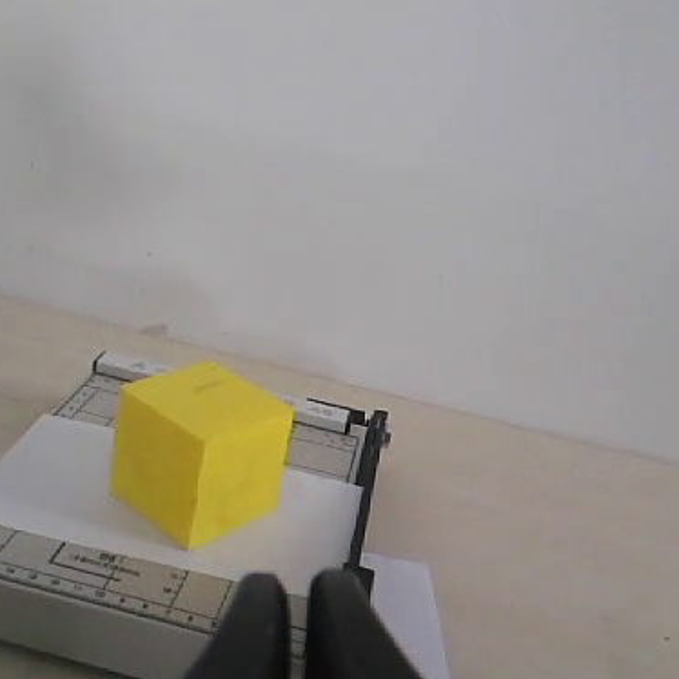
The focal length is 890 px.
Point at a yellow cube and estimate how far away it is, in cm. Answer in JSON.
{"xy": [202, 449], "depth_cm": 39.4}
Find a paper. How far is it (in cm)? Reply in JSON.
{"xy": [35, 480], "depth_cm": 45.0}
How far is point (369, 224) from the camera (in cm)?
64.3
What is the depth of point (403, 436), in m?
0.636
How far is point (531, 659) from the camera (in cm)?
44.6
